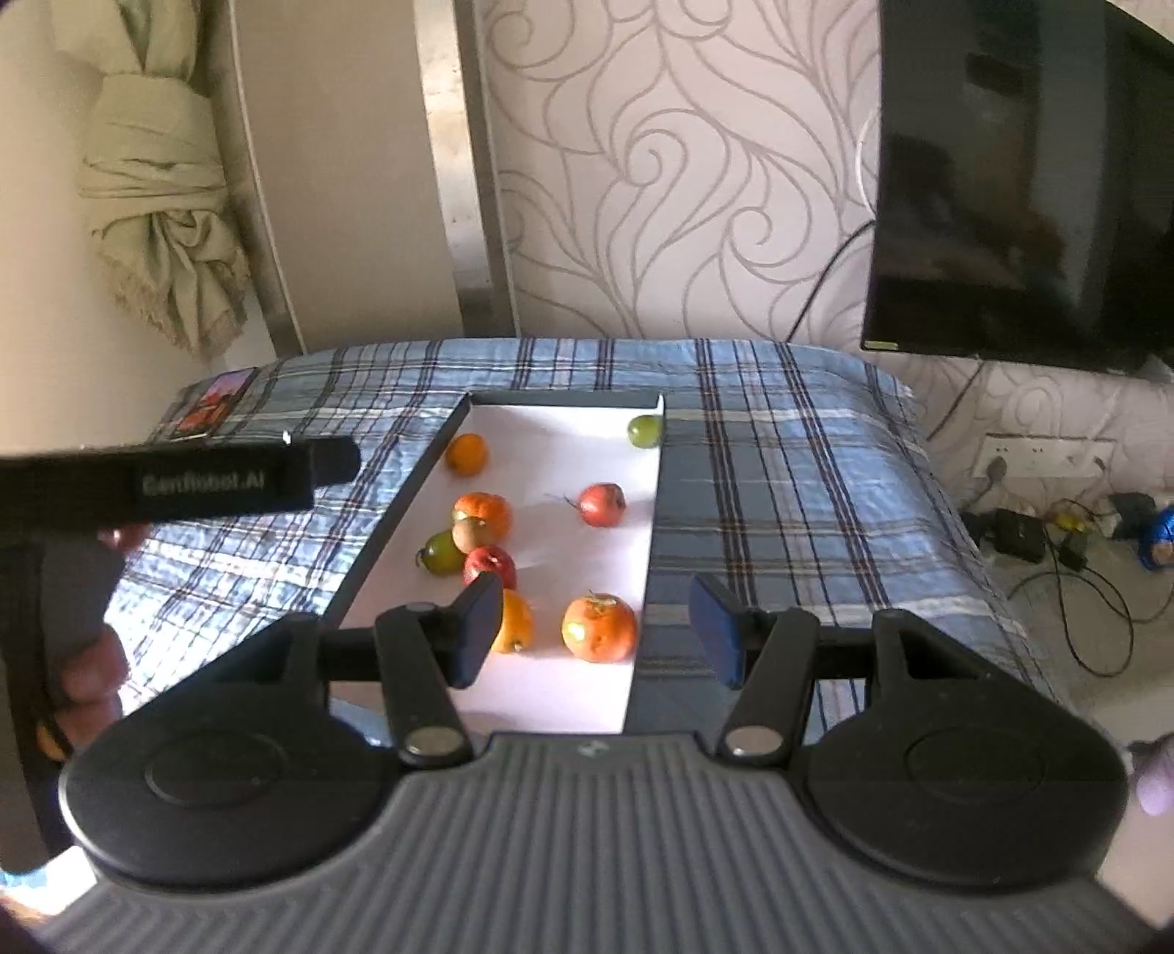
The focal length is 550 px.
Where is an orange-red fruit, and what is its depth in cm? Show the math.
Location: (600, 628)
Endpoints: (560, 628), (637, 628)
Size in the image = 637 − 560 = 77 px
Actual size ≈ 4.0 cm
Distance = focal length × actual size / size in the image = 550 × 4.0 / 77 = 28.6 cm
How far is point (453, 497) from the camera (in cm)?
40.5
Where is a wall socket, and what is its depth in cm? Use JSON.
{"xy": [1043, 456], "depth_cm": 71.1}
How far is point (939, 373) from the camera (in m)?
0.67
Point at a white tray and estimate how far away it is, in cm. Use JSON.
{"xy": [573, 448], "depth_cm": 44.5}
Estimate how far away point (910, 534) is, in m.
0.34
